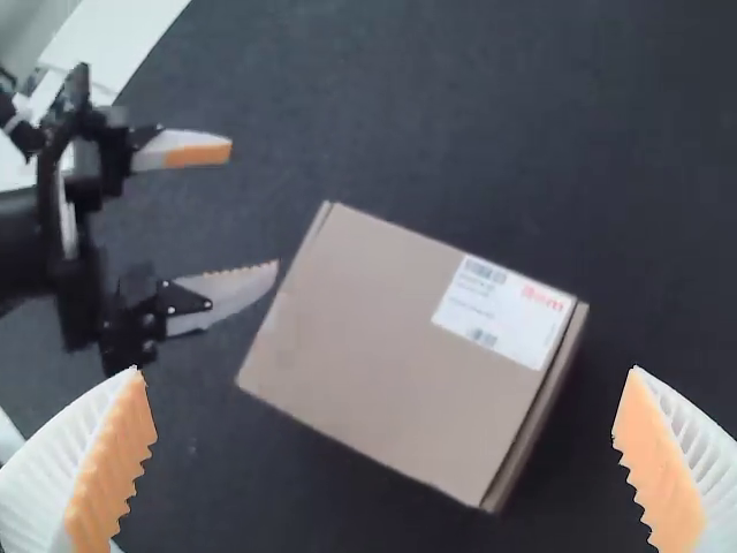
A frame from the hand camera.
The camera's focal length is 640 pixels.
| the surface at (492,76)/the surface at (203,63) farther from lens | The surface at (203,63). |
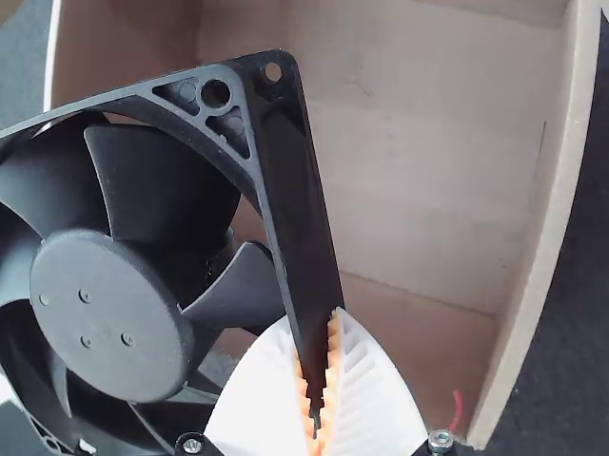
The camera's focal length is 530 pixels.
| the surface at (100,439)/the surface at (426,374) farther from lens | The surface at (426,374). |
